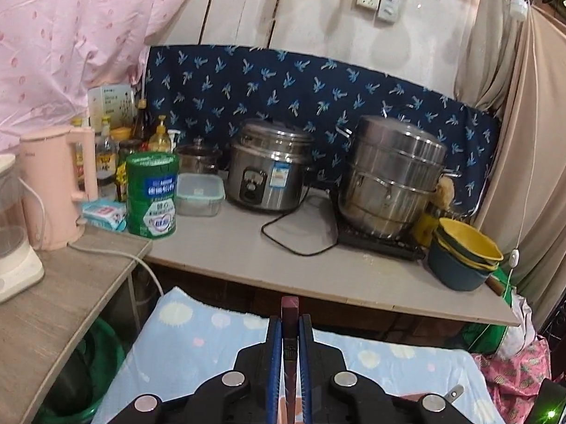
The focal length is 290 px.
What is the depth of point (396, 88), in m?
0.87
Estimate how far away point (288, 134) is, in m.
0.76
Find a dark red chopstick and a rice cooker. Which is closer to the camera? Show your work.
Dark red chopstick: at (290, 319), depth ~ 11.9 cm
Rice cooker: at (270, 170), depth ~ 77.5 cm
Compare the depths: 11.9 < 77.5
Closer: dark red chopstick
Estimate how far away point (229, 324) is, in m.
0.49
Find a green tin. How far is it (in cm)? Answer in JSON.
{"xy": [151, 196], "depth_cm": 56.1}
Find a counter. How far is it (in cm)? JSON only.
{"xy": [335, 272], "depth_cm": 67.7}
